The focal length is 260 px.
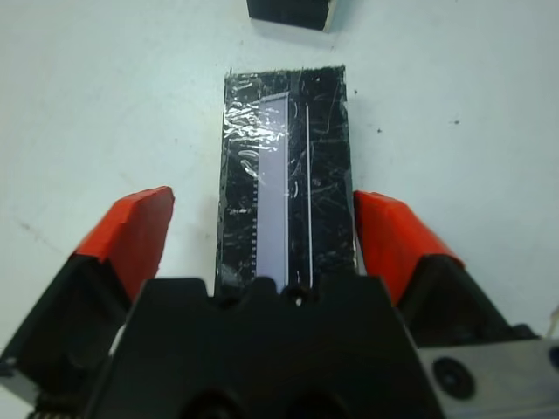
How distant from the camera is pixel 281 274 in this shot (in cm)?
9.6

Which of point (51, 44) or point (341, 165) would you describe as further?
point (51, 44)

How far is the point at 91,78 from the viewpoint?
0.526ft

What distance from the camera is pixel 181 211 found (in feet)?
0.45

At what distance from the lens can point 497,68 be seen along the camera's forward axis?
0.13 metres

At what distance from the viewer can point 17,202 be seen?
149mm

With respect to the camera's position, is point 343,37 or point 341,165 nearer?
point 341,165

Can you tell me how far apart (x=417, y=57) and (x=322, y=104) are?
0.249 ft

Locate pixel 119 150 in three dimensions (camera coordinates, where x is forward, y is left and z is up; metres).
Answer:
(0.148, 0.081, 0.039)

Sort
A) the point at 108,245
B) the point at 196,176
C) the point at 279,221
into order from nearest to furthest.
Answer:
1. the point at 108,245
2. the point at 279,221
3. the point at 196,176

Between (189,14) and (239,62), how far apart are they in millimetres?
51

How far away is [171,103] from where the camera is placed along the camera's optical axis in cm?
15.0

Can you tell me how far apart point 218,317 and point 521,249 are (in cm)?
13.8

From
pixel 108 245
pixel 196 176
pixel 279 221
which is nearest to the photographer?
pixel 108 245

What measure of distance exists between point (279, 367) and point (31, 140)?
19.7cm

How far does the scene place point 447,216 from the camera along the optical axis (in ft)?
0.39

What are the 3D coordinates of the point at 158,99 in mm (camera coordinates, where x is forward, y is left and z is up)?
(151, 60, 69)

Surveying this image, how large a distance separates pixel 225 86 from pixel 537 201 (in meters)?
0.15

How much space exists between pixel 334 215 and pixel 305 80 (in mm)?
59

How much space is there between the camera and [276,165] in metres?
0.10

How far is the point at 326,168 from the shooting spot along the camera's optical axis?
0.335ft

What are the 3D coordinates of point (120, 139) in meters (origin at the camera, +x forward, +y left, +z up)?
(0.149, 0.081, 0.046)
